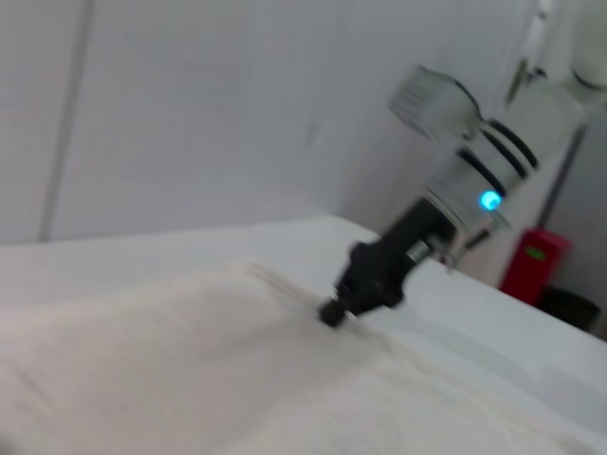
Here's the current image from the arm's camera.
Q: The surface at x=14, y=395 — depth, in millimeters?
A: 324 millimeters, roughly.
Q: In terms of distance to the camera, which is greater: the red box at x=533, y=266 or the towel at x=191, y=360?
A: The red box is further away.
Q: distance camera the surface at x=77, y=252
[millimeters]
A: Roughly 532 millimeters.
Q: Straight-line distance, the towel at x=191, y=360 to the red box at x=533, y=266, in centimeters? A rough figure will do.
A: The distance is about 285 centimeters.
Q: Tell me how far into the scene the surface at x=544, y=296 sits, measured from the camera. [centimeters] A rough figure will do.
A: Depth: 306 centimeters.
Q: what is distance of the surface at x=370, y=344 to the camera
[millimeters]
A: About 537 millimeters from the camera.
